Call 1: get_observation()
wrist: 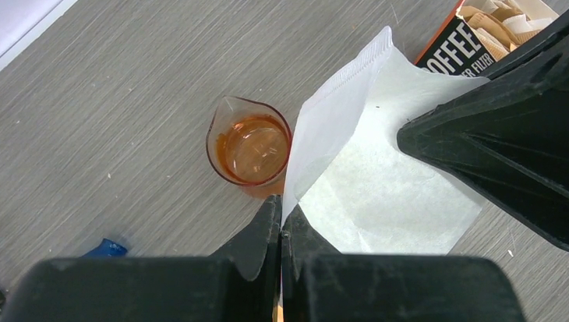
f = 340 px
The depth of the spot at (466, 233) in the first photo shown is 38.1 cm.
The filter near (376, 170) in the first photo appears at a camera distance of 15.7 cm.
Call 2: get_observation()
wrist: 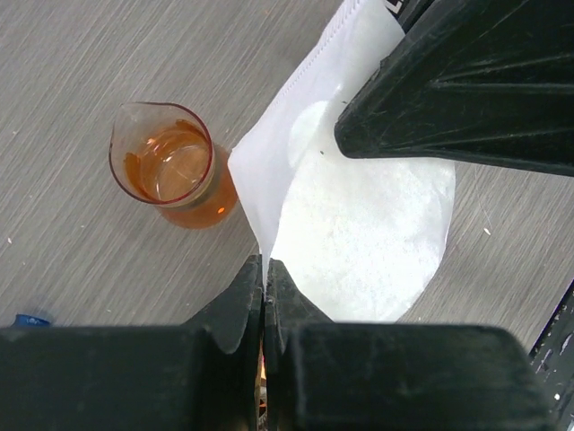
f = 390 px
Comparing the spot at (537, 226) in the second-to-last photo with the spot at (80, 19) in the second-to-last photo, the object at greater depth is the spot at (80, 19) in the second-to-last photo.
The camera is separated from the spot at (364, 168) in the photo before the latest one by 15.6 cm.
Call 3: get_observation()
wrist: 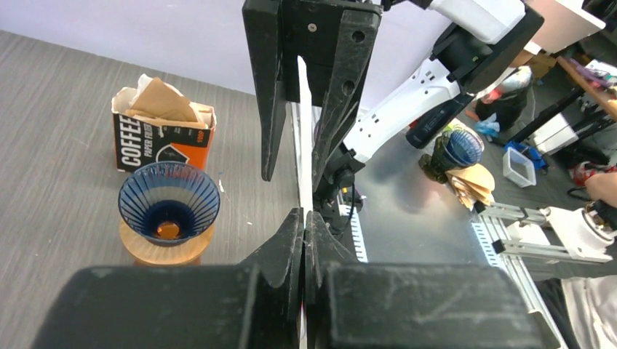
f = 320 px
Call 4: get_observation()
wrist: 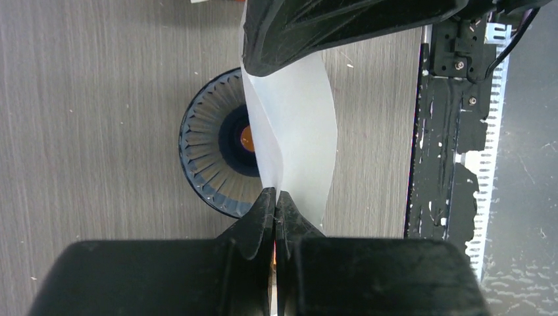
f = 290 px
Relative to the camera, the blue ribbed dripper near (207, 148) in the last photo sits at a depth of 19.1 cm.
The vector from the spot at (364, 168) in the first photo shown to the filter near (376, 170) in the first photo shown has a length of 0.6 cm.
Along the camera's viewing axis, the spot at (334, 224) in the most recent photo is 39.6 cm out.
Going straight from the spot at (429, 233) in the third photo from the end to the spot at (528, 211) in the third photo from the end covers 30.5 cm.
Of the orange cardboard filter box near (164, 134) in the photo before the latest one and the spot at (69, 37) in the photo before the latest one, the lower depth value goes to the orange cardboard filter box near (164, 134) in the photo before the latest one.
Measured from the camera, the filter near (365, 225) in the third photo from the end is 15.0 cm away.
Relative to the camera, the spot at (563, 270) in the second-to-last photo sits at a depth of 89.3 cm.
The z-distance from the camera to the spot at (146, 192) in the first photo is 41.2 cm.
